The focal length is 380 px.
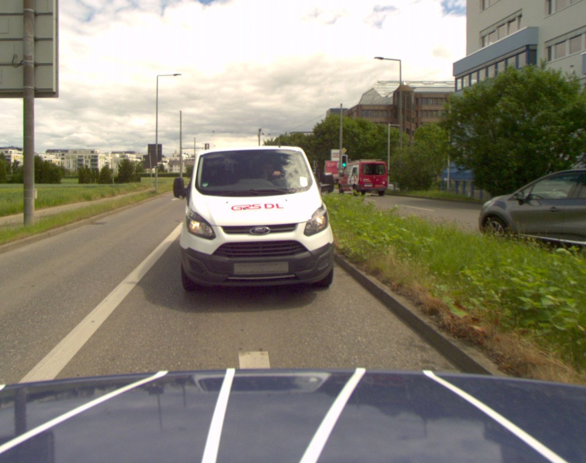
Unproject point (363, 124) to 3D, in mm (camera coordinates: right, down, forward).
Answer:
(12938, -20736, 74879)

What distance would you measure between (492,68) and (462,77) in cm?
433

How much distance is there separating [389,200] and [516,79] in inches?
350

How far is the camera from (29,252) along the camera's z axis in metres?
7.91

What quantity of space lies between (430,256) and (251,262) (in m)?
2.78

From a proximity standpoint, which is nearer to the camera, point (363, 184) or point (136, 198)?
point (136, 198)

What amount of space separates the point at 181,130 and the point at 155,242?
48.6 m

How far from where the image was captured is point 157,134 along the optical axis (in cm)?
3056

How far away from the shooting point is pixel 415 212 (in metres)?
16.4

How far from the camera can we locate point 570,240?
6.56m

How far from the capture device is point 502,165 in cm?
1809

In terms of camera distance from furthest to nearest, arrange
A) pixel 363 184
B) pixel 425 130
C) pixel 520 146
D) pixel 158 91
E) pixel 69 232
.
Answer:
pixel 425 130 > pixel 158 91 > pixel 363 184 > pixel 520 146 > pixel 69 232

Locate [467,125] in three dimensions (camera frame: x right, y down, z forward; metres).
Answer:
(8.91, -5.64, 21.35)

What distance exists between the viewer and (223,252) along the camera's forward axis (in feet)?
13.7

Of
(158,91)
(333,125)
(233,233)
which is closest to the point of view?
(233,233)

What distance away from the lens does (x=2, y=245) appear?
25.2 ft

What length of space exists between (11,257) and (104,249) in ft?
6.17

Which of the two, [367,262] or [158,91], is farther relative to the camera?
[158,91]

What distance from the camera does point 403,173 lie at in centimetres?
2878

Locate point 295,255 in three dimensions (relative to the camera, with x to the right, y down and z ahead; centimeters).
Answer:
(-1, 25, 438)

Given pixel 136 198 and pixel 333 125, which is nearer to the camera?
pixel 136 198

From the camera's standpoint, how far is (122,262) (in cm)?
722

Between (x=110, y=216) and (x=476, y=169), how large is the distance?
1651cm
